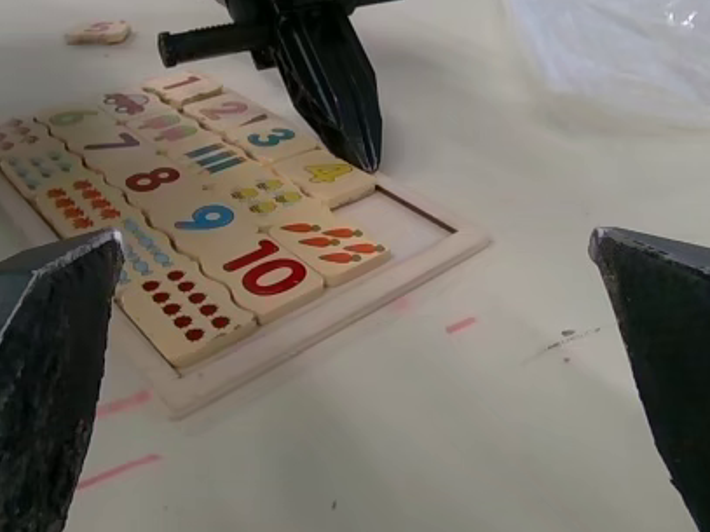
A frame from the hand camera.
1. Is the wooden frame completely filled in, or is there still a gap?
Still has a gap
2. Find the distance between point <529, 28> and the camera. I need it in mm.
408
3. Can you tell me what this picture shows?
A wooden number puzzle with colorful numerals and matching pictures lies on a pale surface, with black gripper parts around it and a loose piece off to the side.
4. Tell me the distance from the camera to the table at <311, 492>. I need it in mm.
161
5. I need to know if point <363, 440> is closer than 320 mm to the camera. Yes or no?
Yes.
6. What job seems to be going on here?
Putting together a number puzzle
